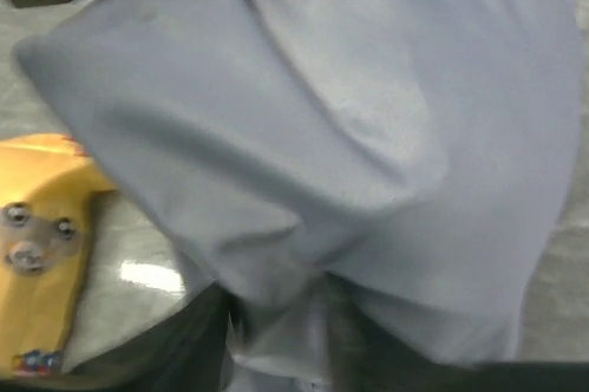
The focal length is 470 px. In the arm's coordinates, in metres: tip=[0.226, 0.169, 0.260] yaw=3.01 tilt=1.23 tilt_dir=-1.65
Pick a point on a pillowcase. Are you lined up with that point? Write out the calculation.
Pillowcase: pixel (354, 126)
Spot straight below the gripper: (276, 286)
Offset right in the picture ≈ 0.028 m
Offset up in the picture ≈ 0.029 m
Picture right, in the arm's axes = (cos(yaw), sin(yaw)) = (cos(3.01), sin(3.01)) = (-0.991, 0.131)
Picture up, in the arm's axes = (-sin(yaw), cos(yaw)) = (-0.131, -0.991)
Move = offset right × picture right + offset up × picture up = 0.028 × (-0.991, 0.131) + 0.029 × (-0.131, -0.991) = (-0.032, -0.025) m
Goal = tip + move = (0.226, 0.169) + (-0.032, -0.025) = (0.194, 0.144) m
Distance to move = √((-0.032)² + (-0.025)²) = 0.041 m
Lined up (within 0.02 m)? 0.041 ≥ 0.02, so no
